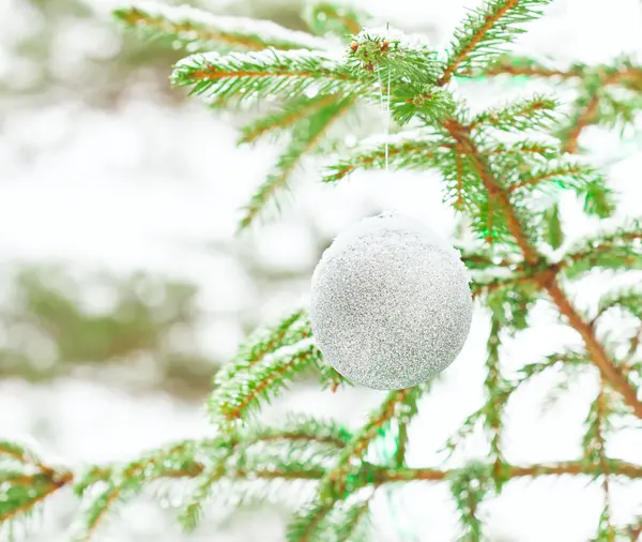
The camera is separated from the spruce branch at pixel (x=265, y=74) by 46.5 centimeters.
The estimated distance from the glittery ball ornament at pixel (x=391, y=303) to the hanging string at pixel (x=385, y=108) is 10.7 centimeters.
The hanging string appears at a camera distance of 48.6 centimeters.
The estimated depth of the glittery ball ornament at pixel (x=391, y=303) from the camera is 43.2 centimeters.
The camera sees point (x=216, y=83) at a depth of 45.5 centimeters.
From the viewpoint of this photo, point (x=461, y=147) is 48.8 centimeters away.
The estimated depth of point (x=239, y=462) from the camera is 60.7 centimeters.
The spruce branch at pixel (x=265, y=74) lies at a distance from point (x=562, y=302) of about 21.5 centimeters.
